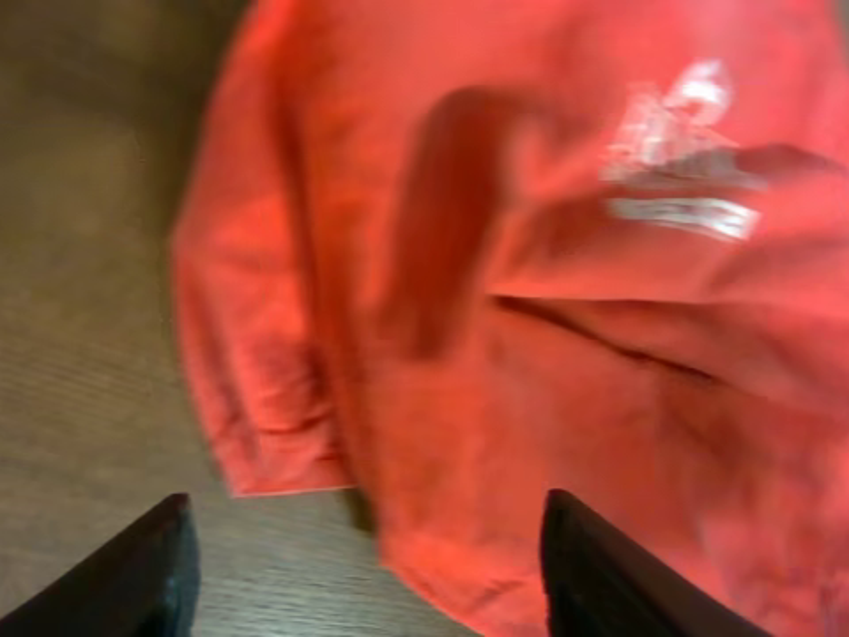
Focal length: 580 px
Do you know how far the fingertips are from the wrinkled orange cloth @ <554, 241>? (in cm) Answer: 15.0 centimeters.
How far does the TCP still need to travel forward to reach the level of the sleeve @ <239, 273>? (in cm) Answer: 6.6 centimeters.
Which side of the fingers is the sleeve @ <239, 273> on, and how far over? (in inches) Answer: Left: 1.3 inches.
